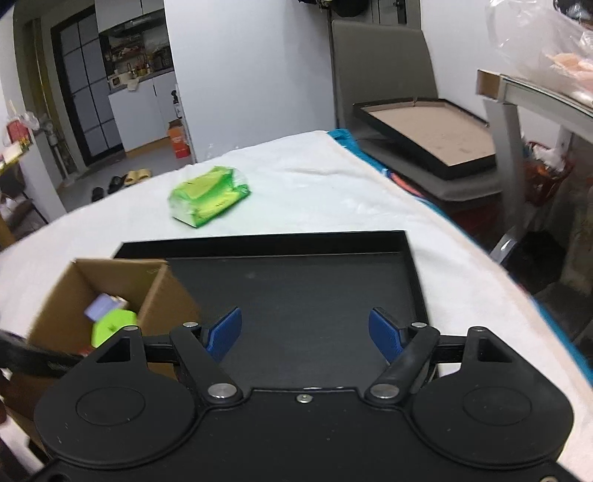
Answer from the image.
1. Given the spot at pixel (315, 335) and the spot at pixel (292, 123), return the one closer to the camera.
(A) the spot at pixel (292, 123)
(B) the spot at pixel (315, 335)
(B) the spot at pixel (315, 335)
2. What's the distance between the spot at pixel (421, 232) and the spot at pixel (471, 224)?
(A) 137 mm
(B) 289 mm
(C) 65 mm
(B) 289 mm
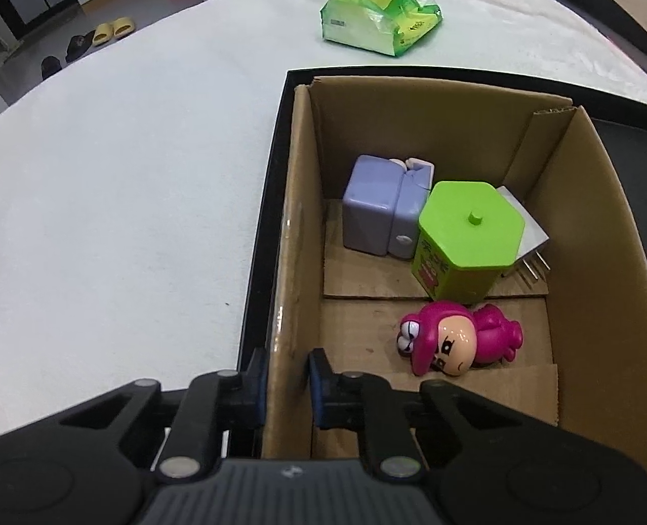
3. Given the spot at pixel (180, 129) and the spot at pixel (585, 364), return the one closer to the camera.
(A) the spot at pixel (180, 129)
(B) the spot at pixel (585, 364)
(B) the spot at pixel (585, 364)
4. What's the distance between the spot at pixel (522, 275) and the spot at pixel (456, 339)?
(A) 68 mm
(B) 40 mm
(A) 68 mm
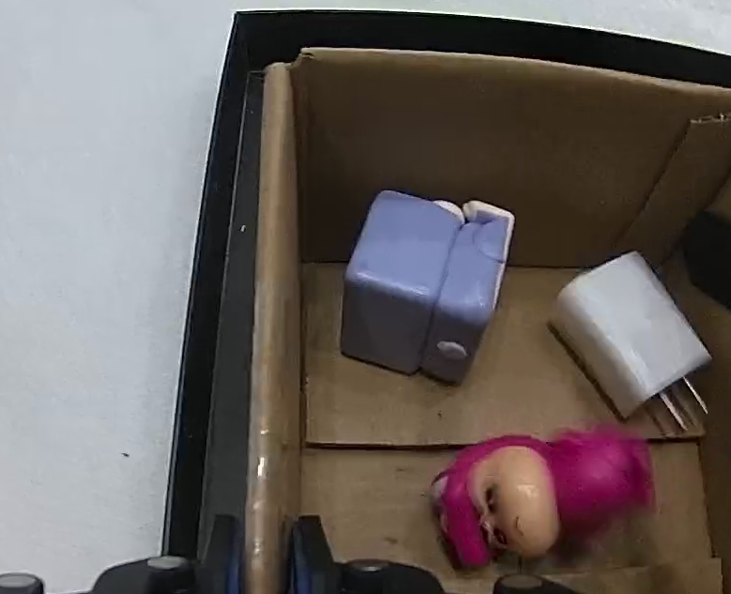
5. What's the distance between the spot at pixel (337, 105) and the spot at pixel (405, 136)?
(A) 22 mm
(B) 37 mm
(A) 22 mm
